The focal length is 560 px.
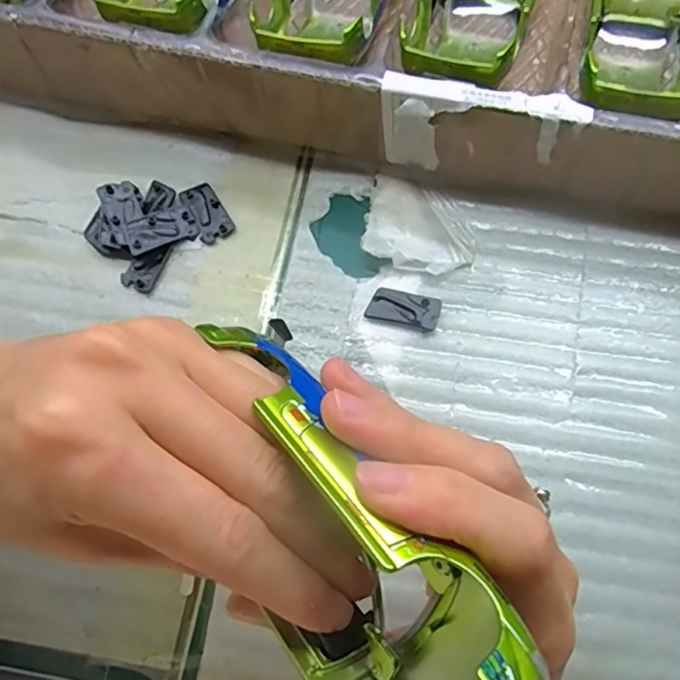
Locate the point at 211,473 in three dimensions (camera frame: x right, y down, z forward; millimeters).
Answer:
(-28, 29, 122)

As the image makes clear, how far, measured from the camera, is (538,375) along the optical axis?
0.250m

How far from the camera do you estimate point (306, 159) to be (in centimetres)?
30.5

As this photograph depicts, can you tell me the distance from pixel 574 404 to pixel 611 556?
67mm

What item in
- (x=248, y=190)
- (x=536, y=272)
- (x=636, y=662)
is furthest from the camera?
(x=248, y=190)

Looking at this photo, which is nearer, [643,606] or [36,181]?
[643,606]

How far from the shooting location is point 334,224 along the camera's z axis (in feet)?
0.958

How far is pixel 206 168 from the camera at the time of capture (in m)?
0.310

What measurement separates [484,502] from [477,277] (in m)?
0.174

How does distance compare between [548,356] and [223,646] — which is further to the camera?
[548,356]

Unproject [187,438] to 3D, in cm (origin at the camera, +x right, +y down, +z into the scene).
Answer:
(-3.3, 2.2, 12.2)

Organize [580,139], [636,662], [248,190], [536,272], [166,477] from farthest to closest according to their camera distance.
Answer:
1. [248,190]
2. [536,272]
3. [580,139]
4. [636,662]
5. [166,477]

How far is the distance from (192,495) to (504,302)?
0.191 metres

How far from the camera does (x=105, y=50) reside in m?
0.285

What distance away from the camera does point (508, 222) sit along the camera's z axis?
279mm

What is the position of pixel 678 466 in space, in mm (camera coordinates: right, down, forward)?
(149, 56, 228)

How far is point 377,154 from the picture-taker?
289mm

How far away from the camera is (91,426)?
0.112 meters

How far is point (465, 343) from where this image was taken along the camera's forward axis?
0.259 m

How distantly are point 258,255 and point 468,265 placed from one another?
10.5 centimetres

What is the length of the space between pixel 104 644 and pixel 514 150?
0.924 ft

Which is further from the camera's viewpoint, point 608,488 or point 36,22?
point 36,22

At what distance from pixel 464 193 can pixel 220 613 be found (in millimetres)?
229
